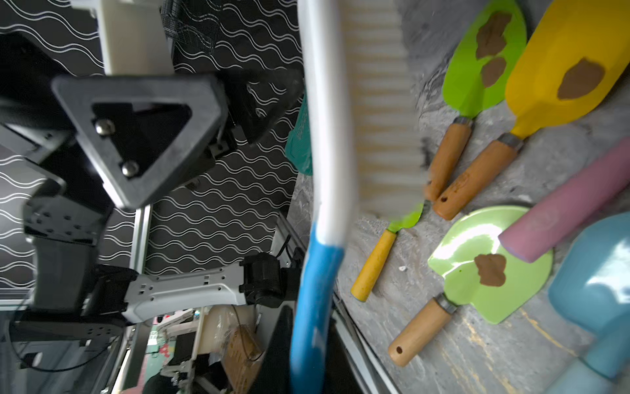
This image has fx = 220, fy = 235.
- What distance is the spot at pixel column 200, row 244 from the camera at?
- 27.0 in
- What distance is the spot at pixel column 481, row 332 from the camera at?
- 8.0 in
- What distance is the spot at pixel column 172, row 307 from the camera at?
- 14.9 in
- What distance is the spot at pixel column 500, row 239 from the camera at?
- 6.9 in
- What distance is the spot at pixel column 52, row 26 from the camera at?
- 17.4 in
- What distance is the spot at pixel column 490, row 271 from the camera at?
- 8.0 in
